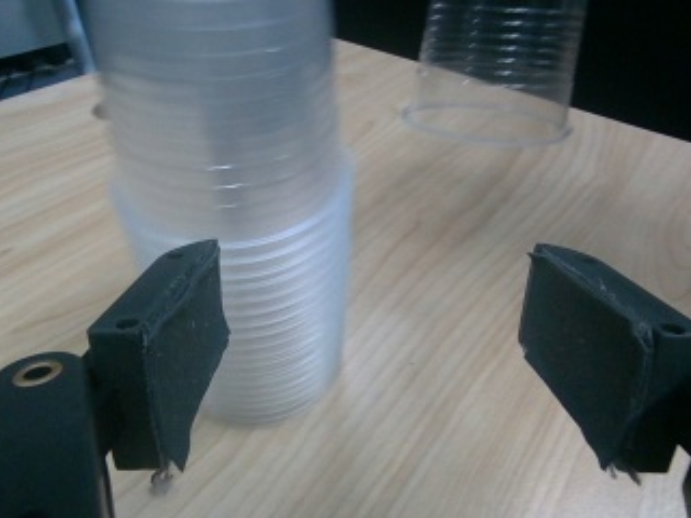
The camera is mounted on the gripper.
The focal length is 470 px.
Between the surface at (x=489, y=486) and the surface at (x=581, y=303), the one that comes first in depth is the surface at (x=581, y=303).
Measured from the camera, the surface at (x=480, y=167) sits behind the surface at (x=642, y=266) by 69 mm.
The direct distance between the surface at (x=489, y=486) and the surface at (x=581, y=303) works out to 108 mm.
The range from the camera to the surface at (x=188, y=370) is 83 mm.
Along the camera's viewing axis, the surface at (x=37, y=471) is 49 mm out.
